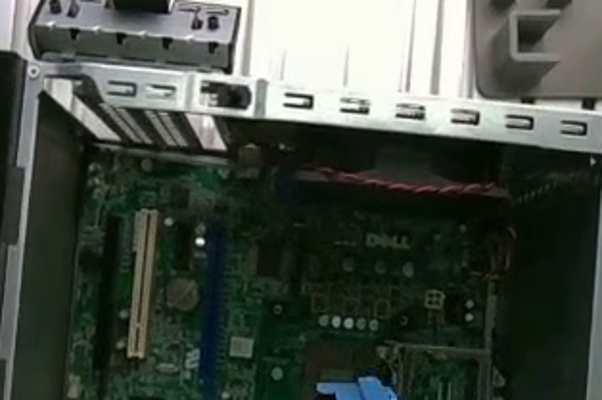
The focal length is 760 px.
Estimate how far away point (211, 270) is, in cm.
44.6
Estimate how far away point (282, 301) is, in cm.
45.1
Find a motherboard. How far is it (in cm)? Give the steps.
Location: (234, 291)
Edges: (69, 349), (494, 398)
Apparent size = sqrt((494 - 69)**2 + (398 - 349)**2) = 428 px
Real size ~ 24.8 cm
Distance = focal length * real size / apparent size = 760 * 24.8 / 428 = 44.0 cm
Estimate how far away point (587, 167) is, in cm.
33.6
